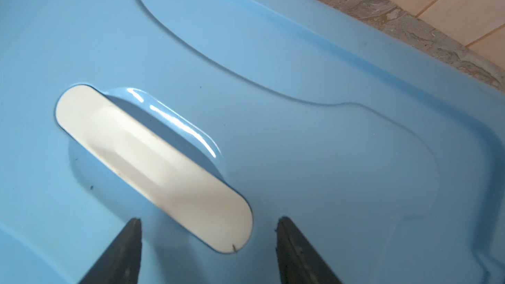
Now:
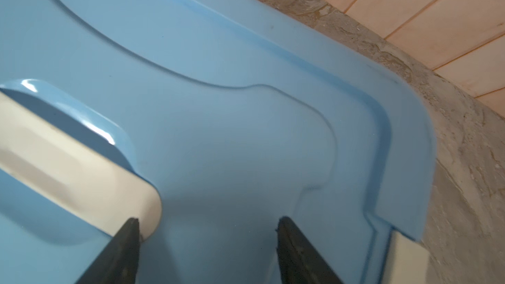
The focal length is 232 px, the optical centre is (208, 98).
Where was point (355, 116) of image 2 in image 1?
[461, 144]
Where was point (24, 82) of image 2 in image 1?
[126, 90]
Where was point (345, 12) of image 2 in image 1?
[418, 16]
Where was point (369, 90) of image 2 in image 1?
[480, 117]
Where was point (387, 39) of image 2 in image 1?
[470, 47]
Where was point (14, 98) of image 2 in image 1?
[117, 104]
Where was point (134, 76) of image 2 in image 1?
[222, 89]
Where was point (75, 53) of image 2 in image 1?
[168, 65]
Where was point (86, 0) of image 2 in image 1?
[176, 14]
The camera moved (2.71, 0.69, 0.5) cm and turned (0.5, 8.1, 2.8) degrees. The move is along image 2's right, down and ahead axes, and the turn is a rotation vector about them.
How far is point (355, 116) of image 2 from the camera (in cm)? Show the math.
In image 1: (461, 144)
Lens distortion: small
With the camera's turn undone = (461, 144) rotated by (-0.5, -8.1, -2.8) degrees = (400, 130)
Parallax in x = 400 - 355 = 45 px
Pixels from centre = 400 - 208 = 192 px
Depth = (focal length * move right - pixels from centre * move ahead) / parallax = (232 * 2.71 - 192 * 0.5) / 45 = (628.72 - 96) / 45 = 532.72 / 45 = 11.8 cm
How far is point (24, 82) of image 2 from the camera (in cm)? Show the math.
In image 1: (126, 90)
Lens distortion: small
With the camera's turn undone = (126, 90) rotated by (-0.5, -8.1, -2.8) degrees = (87, 97)
Parallax in x = 87 - 24 = 63 px
Pixels from centre = 87 - 208 = -121 px
Depth = (focal length * move right - pixels from centre * move ahead) / parallax = (232 * 2.71 - (-121) * 0.5) / 63 = (628.72 - (-60.5)) / 63 = 689.22 / 63 = 10.9 cm
